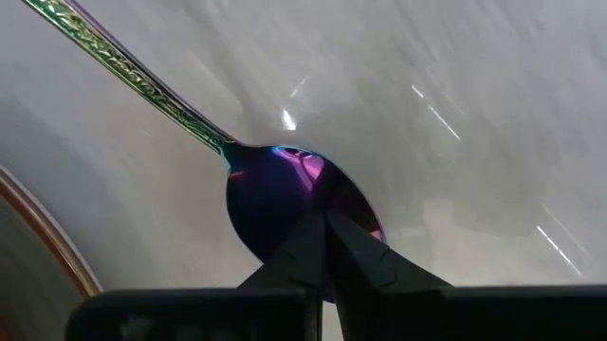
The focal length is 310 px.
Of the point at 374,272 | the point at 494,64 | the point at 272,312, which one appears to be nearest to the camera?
the point at 272,312

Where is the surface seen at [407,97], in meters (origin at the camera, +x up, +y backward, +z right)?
(0.023, -0.097, 0.033)

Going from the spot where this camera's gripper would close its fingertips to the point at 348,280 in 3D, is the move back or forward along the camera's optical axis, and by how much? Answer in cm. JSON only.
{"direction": "back", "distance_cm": 3.5}

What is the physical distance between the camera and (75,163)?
125 mm

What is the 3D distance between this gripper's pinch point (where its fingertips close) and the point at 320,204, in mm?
8

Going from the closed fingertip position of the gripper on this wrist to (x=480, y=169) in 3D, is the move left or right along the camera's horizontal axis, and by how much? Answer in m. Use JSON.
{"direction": "right", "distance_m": 0.047}

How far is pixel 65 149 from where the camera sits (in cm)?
12.4

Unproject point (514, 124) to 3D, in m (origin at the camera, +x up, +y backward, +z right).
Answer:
(0.014, -0.094, 0.065)

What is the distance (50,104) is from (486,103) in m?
0.156

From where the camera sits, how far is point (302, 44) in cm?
9.8

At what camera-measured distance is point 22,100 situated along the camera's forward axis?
0.398ft

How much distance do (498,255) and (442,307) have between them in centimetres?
8.9

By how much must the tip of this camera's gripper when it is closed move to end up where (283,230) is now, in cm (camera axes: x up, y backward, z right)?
(-0.4, -0.6, -1.8)

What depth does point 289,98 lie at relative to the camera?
103mm

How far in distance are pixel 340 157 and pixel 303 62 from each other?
0.110 feet

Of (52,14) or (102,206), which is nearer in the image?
(52,14)

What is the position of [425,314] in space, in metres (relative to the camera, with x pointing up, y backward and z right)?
(-0.018, -0.038, 0.015)

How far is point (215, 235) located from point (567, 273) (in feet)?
0.415

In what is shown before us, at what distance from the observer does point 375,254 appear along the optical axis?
0.071m

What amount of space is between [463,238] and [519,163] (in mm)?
30

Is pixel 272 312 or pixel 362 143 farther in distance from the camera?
pixel 362 143

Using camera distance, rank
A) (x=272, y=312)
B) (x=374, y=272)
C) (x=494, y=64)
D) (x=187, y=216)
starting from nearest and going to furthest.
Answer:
(x=272, y=312) → (x=374, y=272) → (x=494, y=64) → (x=187, y=216)

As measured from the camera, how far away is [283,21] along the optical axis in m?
0.097

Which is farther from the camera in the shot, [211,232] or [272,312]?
[211,232]

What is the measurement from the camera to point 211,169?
0.116 meters

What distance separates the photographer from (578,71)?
88mm

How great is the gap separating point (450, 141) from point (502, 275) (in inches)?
2.07
